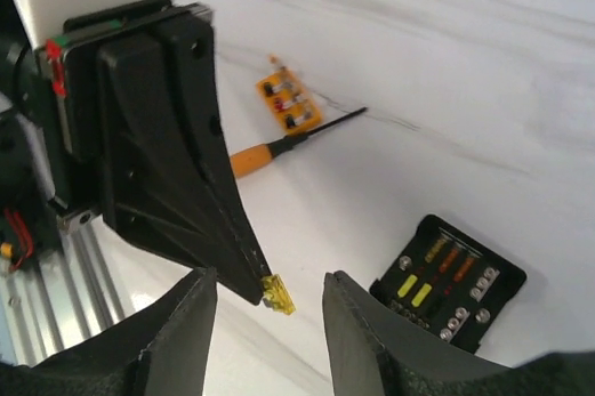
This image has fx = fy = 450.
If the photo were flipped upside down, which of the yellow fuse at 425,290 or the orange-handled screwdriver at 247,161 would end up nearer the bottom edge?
The orange-handled screwdriver.
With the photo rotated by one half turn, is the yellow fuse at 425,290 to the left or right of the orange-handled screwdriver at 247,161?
Left.
